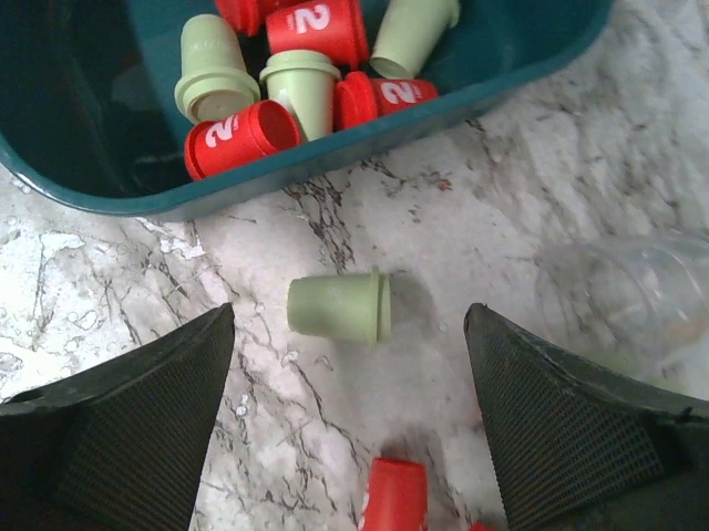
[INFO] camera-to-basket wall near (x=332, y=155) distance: 15.9 centimeters.
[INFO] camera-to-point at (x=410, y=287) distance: 21.5 centimeters.
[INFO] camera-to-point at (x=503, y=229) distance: 22.3 centimeters.
